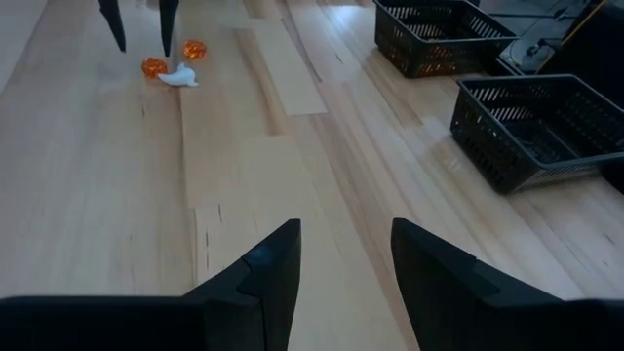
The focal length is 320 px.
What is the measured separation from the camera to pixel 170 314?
0.117ft

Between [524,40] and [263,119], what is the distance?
3.151 metres

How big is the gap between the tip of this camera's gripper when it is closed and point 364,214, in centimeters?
13.4

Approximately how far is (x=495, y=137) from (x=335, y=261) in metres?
0.169

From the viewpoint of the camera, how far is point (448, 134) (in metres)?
0.324

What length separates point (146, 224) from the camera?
0.672ft

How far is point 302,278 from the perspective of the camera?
199mm

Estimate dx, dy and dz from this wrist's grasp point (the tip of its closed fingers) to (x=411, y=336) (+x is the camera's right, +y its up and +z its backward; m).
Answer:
(0.046, -0.076, -0.077)

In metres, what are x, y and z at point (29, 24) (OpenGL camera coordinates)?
(-0.299, 0.159, -0.329)

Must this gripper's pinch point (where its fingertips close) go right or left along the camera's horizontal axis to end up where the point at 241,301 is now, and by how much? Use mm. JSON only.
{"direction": "left", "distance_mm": 23}

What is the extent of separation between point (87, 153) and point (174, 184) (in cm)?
7.2

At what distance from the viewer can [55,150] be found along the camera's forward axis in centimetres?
23.1

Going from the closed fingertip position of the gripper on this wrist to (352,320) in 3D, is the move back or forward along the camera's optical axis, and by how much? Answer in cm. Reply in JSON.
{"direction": "forward", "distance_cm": 7.8}

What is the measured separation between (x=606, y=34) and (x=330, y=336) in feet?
7.406

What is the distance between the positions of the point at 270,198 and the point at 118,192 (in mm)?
104

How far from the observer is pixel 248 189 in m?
0.237

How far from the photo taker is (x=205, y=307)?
0.036 m

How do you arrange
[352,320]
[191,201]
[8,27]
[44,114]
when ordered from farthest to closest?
[8,27] → [44,114] → [191,201] → [352,320]

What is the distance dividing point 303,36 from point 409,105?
0.171 metres

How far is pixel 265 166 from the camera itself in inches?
10.04

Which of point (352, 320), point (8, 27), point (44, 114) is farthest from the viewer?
point (8, 27)

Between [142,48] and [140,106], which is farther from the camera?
[142,48]

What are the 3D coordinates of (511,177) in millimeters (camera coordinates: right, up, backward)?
(159, -1, -257)

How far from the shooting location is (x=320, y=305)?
190mm

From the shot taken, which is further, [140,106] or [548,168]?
[140,106]

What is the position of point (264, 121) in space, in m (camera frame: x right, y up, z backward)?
(-0.047, 0.051, -0.291)

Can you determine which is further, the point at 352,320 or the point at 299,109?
the point at 299,109
